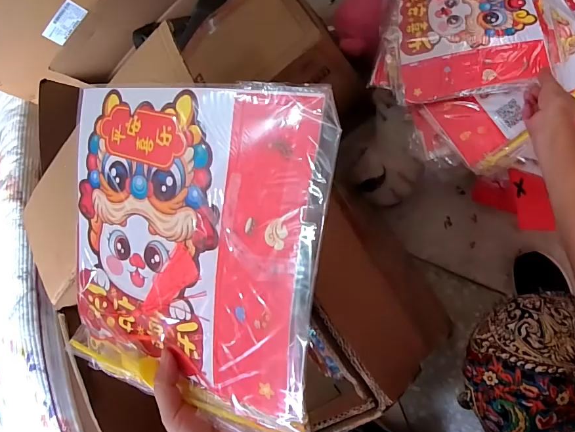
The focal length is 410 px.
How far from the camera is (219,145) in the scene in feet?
0.867

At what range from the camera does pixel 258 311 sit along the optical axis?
0.819 ft

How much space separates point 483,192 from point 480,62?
0.686ft

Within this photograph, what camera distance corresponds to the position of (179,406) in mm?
275

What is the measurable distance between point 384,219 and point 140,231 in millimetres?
495

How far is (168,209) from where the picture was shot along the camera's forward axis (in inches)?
11.33

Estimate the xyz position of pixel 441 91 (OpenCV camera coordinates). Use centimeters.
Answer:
(20.0, -17.0, 49.6)

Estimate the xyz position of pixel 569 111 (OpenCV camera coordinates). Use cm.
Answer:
(28.8, -11.2, 33.6)

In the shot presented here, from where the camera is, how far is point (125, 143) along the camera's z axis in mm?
298

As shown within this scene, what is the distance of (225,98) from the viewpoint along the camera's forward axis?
0.846 ft

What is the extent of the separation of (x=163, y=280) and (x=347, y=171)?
0.447m

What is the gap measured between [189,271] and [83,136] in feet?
0.517

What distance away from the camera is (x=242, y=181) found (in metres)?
0.257

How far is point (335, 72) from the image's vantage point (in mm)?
605

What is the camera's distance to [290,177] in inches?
9.47

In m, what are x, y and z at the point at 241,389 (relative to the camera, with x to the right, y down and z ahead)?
(-0.038, 0.115, 0.258)
